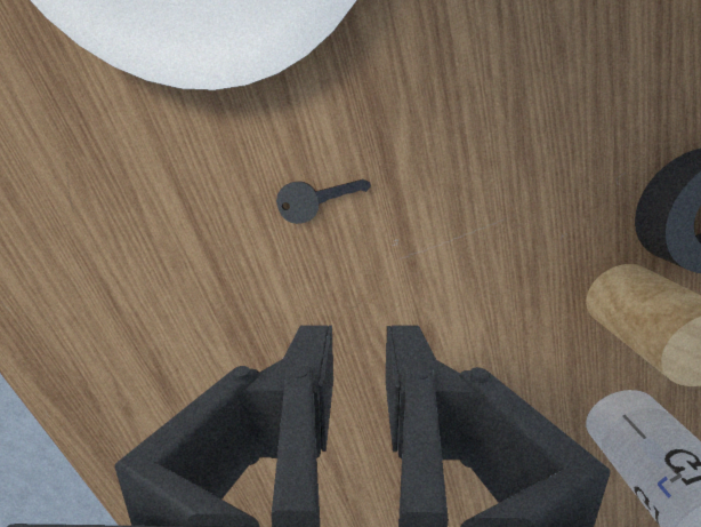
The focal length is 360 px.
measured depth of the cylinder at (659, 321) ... 15.1 cm
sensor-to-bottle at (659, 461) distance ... 17.9 cm
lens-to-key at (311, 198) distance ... 17.3 cm
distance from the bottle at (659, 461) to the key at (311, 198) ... 21.6 cm
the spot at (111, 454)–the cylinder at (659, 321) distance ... 31.5 cm
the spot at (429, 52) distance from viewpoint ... 15.3 cm
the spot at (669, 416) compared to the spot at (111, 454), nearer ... the spot at (669, 416)
